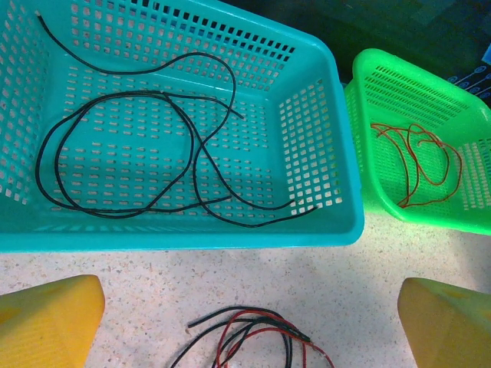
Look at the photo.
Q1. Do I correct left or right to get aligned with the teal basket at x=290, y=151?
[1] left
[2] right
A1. 2

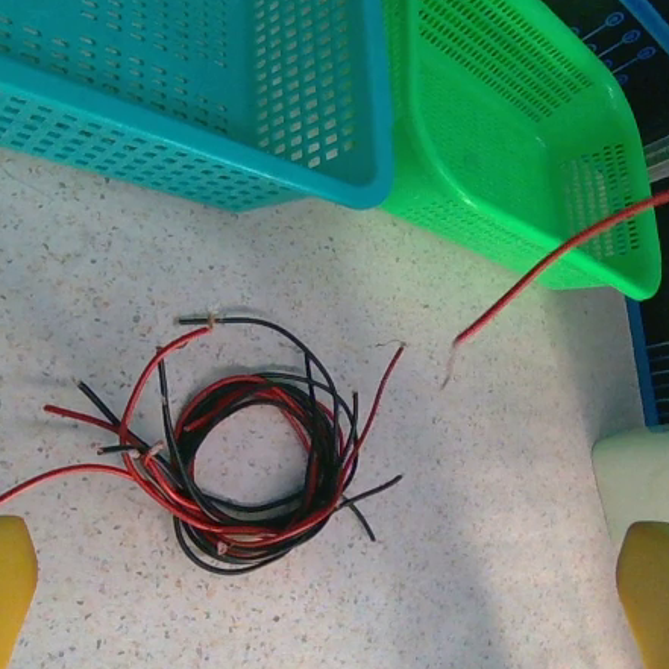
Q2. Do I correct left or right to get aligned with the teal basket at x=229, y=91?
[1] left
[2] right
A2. 1

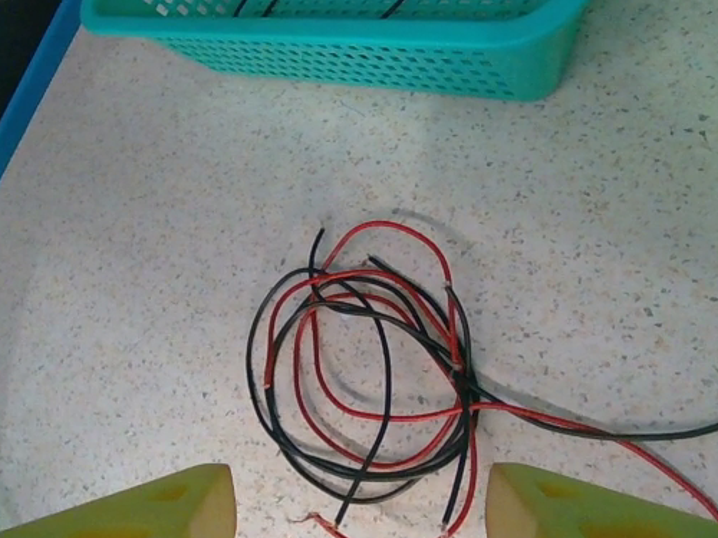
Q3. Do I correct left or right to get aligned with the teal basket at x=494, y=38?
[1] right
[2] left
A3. 1

